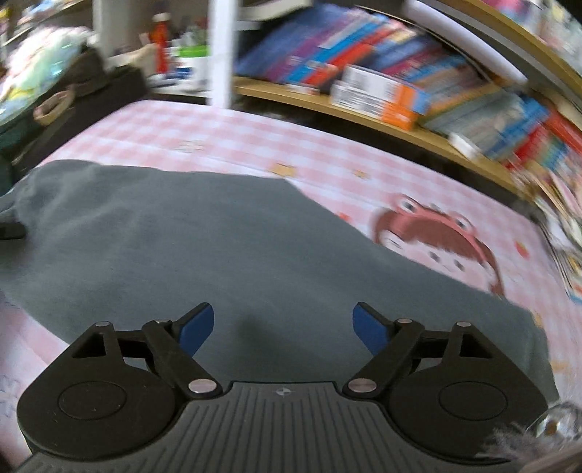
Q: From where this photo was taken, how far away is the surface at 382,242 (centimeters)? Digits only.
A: 27.4
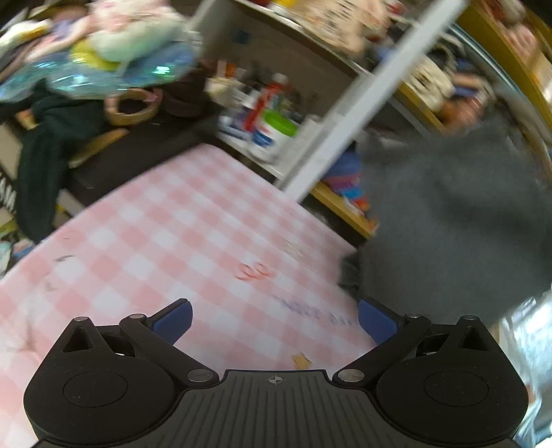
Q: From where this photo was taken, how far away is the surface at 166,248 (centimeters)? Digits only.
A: 26.6
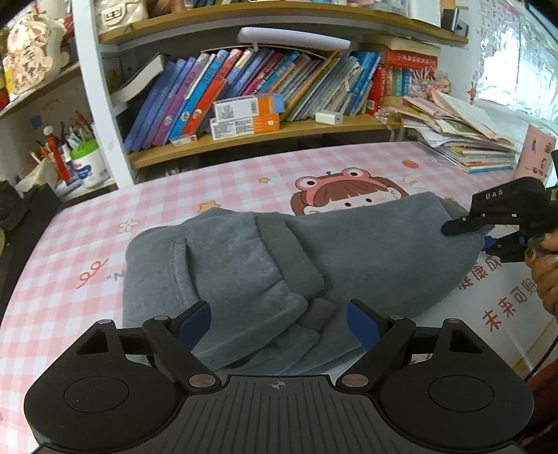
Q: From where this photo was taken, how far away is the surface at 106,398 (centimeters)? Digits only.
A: 4.4
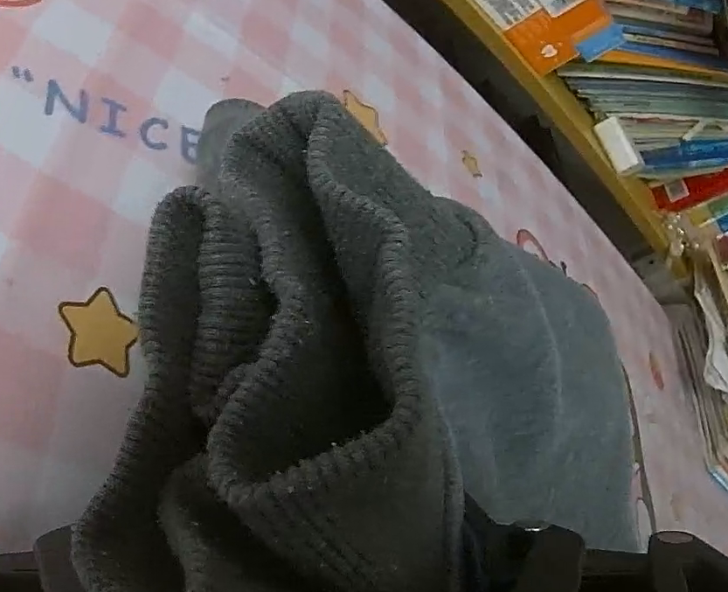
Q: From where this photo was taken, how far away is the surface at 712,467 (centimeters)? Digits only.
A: 60.8
